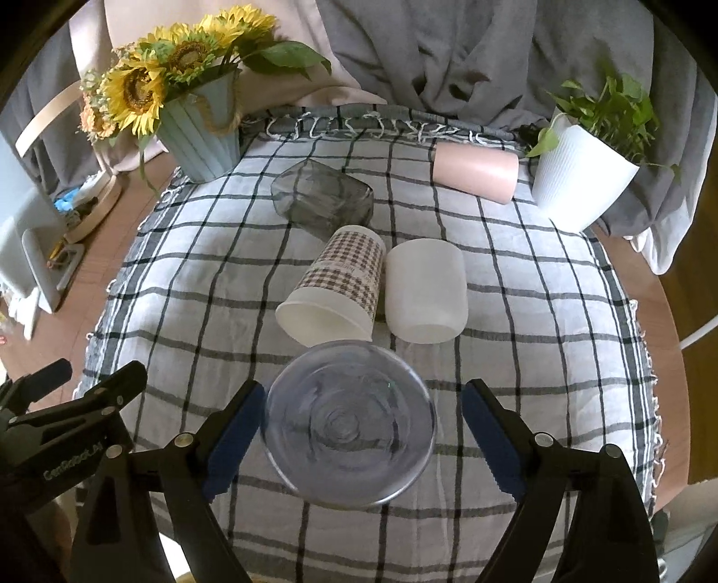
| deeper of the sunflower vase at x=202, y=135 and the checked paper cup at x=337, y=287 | The sunflower vase. |
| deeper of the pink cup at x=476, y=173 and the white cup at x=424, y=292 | The pink cup. |
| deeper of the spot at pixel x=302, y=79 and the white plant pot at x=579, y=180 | The spot at pixel x=302, y=79. |
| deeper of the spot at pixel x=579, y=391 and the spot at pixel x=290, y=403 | The spot at pixel x=579, y=391. |
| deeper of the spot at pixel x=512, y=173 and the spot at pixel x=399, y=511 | The spot at pixel x=512, y=173. |
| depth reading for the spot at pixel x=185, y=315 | 23.8 cm. |
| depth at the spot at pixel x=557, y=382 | 20.7 cm. |
